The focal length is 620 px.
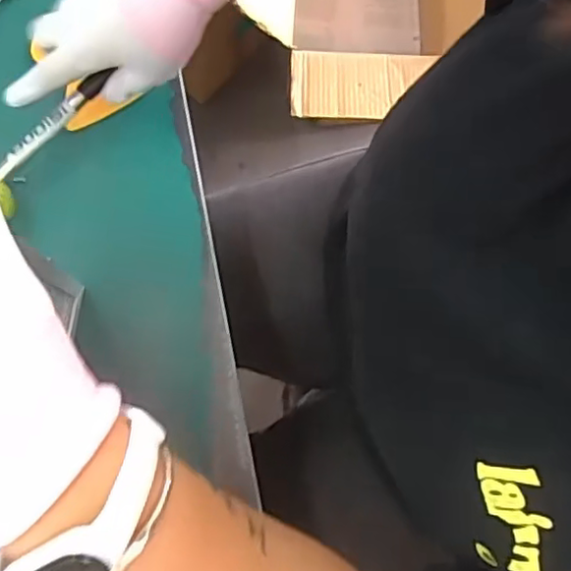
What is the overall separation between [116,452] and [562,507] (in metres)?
0.17

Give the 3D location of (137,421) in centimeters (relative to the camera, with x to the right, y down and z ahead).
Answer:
(-6.1, 5.2, 27.7)

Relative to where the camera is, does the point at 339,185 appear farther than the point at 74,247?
Yes

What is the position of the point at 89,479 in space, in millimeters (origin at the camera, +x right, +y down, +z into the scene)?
(-74, 69, 257)

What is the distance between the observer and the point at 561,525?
252 mm

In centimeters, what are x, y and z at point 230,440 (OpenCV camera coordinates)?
(-3.8, 10.1, 46.3)

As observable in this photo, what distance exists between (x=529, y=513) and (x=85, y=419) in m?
0.18

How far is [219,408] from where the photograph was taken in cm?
46.7

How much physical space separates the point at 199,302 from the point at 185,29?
199 mm

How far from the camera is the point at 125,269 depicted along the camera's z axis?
0.49 m

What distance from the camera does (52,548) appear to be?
0.803 feet

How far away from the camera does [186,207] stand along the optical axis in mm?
495

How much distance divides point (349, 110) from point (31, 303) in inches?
27.90

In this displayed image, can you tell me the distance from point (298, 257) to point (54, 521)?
0.39 metres

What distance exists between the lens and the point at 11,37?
51.9cm

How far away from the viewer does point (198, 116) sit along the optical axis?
1326 mm

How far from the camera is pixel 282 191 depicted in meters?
0.67

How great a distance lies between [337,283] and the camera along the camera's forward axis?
609mm

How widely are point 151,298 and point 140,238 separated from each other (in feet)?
0.17
